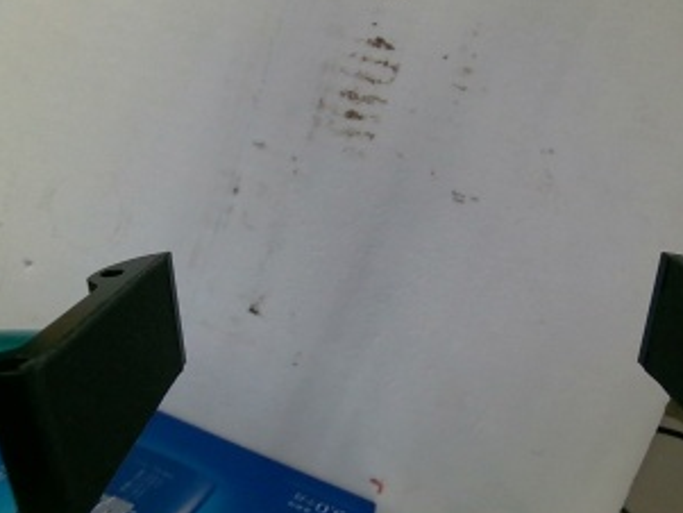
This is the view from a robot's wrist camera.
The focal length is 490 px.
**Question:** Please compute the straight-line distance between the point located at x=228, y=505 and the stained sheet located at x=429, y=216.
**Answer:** Between the point located at x=228, y=505 and the stained sheet located at x=429, y=216, the distance is 0.198 metres.

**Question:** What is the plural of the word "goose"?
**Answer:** Geese

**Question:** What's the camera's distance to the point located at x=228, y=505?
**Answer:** The distance from the camera to the point located at x=228, y=505 is 0.268 metres.

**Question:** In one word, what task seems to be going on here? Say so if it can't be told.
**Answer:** Unclear

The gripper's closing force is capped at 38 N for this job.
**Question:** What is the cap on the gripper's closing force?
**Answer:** 38 N

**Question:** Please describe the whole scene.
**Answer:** A pale, flat surface with brown and dark marks fills most of the view, and a dark gripper jaw shows at each side. A blue printed item lies at the bottom left, with a bit of teal near the left edge. There is a small red mark near the bottom.

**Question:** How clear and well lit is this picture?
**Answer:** It is a bit soft and dim, with a greyish cast, but the main shapes are easy to make out.

